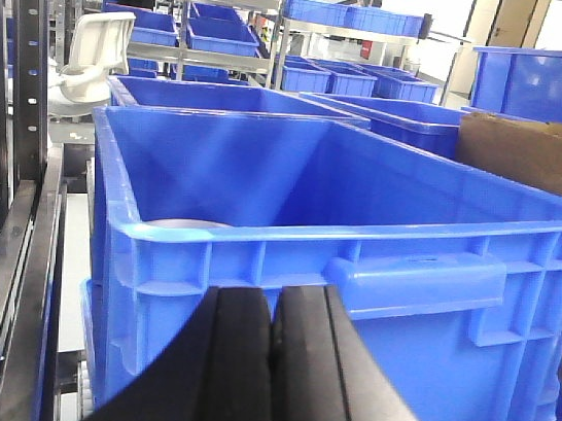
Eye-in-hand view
> the camera and pixel (215, 380) more than 4.5 cm apart?
yes
> From the camera's point of view, is pixel (413, 268) or pixel (194, 376) farther away?
pixel (413, 268)
> Which is the far one, pixel (523, 363) or pixel (86, 73)?
pixel (86, 73)
> Can you tell me whether pixel (255, 277) or pixel (99, 34) is closer to the camera?
pixel (255, 277)
> What's the as-the-crow-flies distance from pixel (523, 363) to pixel (413, 268), in centimeters? Roughly is fine. Digits only.
15
> I need the actual distance from pixel (86, 73) to pixel (215, 380), not the on-screen one. [centimeters] Roughly is fine. Digits only.
230
